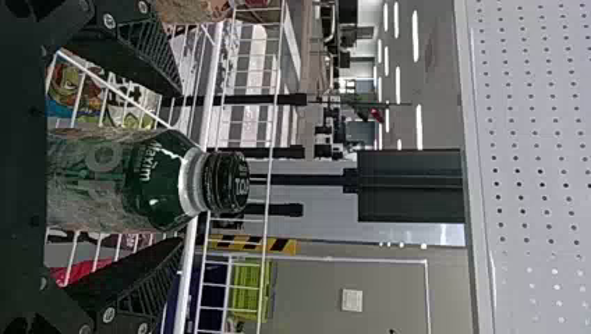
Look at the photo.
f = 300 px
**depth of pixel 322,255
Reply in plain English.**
About 198.0 centimetres.

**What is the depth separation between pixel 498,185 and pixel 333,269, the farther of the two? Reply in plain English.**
Around 157.8 centimetres deeper.

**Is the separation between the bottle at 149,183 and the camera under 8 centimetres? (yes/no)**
no

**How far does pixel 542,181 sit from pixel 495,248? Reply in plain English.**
Around 9.8 centimetres, point to point.

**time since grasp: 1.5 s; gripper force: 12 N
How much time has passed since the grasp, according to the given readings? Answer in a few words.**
1.5 s

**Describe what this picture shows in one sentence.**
A sideways view from a gripper camera shows black fingers around a green-labelled bottle above a white wire basket, with an indoor room with ceiling lights in the background.

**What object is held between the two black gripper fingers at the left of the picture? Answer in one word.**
Bottle

